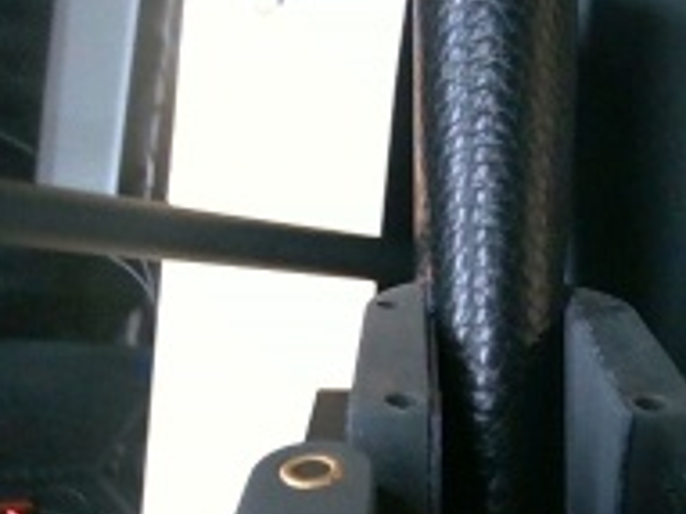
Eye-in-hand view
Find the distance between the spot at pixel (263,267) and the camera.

6.9 inches

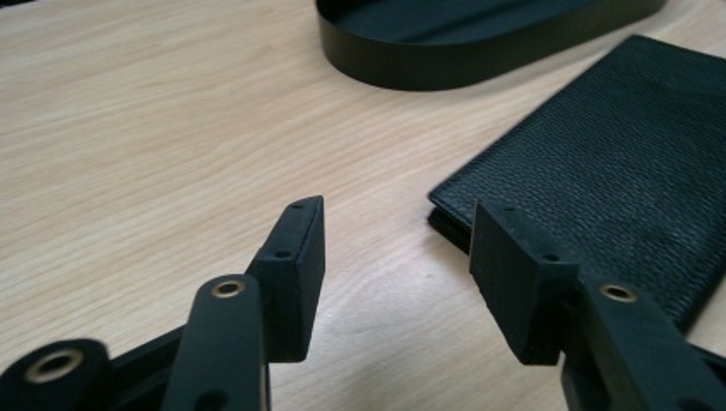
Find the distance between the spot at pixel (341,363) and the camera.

5.2 inches

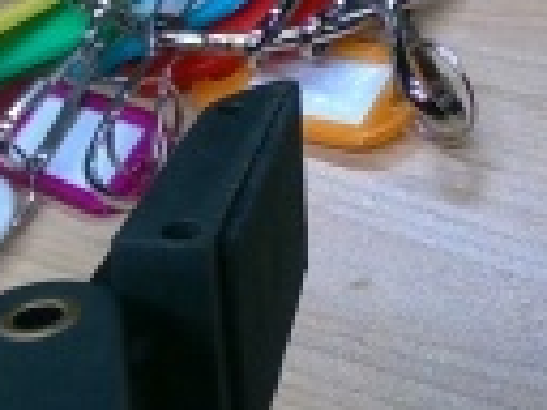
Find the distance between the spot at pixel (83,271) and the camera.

6.5 inches

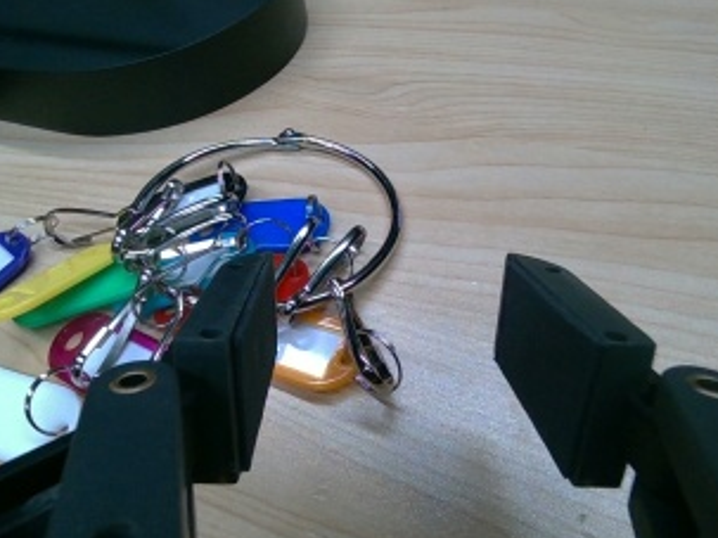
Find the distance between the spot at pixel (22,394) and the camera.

5.4 inches

